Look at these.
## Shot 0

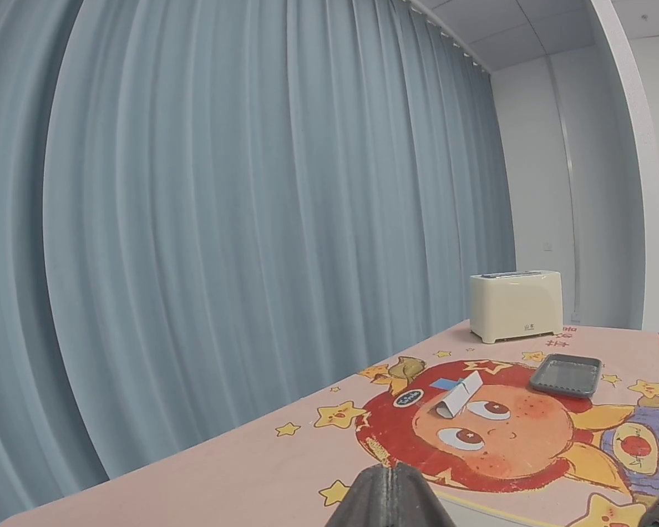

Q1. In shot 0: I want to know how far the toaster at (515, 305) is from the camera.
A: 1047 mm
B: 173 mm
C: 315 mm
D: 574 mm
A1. D

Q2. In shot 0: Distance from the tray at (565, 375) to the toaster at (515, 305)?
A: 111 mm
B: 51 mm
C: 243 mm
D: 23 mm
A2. C

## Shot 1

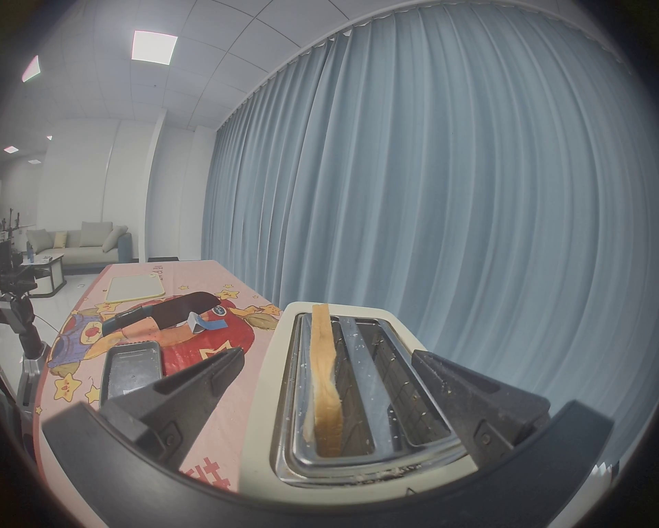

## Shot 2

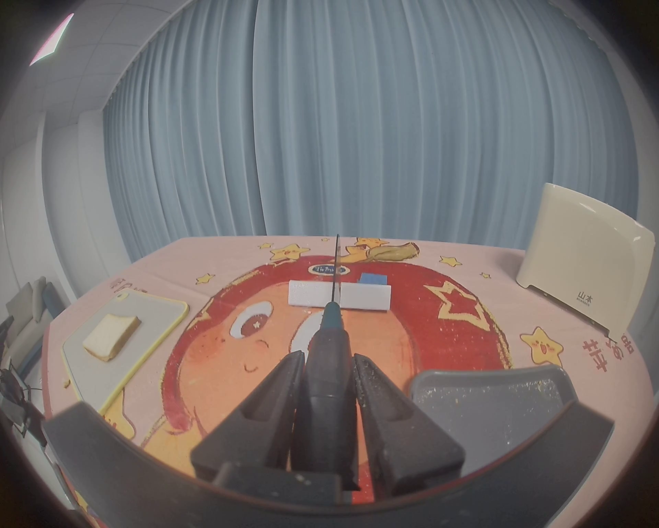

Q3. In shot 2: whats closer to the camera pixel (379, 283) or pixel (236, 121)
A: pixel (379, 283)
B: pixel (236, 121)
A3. A

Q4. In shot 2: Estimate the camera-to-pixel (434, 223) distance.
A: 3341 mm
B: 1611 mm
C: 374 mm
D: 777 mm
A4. D

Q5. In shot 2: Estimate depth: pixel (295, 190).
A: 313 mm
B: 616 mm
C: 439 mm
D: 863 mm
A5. D

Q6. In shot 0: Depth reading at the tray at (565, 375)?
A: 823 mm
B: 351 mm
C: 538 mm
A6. B

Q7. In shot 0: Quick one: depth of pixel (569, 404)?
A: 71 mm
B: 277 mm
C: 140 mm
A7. B

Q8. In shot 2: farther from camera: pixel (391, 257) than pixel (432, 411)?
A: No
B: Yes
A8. B

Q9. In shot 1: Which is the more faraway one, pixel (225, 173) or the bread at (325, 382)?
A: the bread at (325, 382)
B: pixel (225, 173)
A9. B

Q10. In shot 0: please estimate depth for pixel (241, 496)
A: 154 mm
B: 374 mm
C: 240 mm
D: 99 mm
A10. C

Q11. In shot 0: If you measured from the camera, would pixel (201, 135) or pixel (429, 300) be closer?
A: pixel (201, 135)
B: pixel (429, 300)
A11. A

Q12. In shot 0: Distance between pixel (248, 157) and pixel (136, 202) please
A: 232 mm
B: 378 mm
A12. B

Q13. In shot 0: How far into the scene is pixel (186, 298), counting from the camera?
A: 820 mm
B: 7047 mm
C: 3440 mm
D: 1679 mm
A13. A

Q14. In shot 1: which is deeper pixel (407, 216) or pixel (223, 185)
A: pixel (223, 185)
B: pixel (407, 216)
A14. A

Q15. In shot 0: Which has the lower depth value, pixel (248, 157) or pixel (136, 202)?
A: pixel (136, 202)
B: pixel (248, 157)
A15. A

